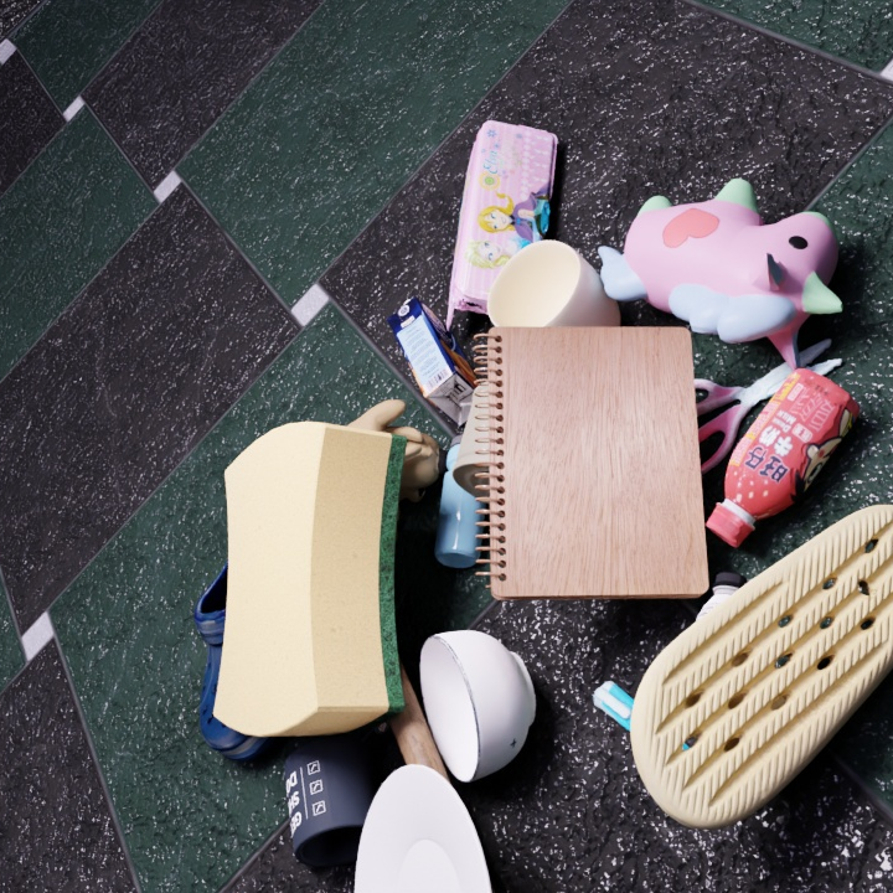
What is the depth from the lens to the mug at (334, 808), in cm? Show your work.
Edge pixels: (329, 736), (329, 866)
Real size across the line of sight: about 10.6 cm
Size in pixels = 866 - 736 = 130 px
Focal length: about 1140 px
Depth = focal length * real size / size in pixels = 1140 * 10.6 / 130 = 93.0 cm
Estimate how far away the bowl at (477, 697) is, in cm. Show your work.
Edge pixels: (471, 629), (471, 782)
Real size across the line of sight: about 11.7 cm
Size in pixels = 782 - 629 = 153 px
Depth = focal length * real size / size in pixels = 1140 * 11.7 / 153 = 87.2 cm
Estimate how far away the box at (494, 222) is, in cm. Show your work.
Edge pixels: (511, 124), (485, 313)
Real size across the line of sight: about 19.8 cm
Size in pixels = sqrt((511 - 485)^2 + (313 - 124)^2) = 191 px
Depth = focal length * real size / size in pixels = 1140 * 19.8 / 191 = 118.2 cm
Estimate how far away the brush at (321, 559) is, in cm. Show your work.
Edge pixels: (311, 421), (308, 737)
Real size across the line of sight: about 26.3 cm
Size in pixels = sqrt((311 - 308)^2 + (737 - 421)^2) = 316 px
Depth = focal length * real size / size in pixels = 1140 * 26.3 / 316 = 94.9 cm
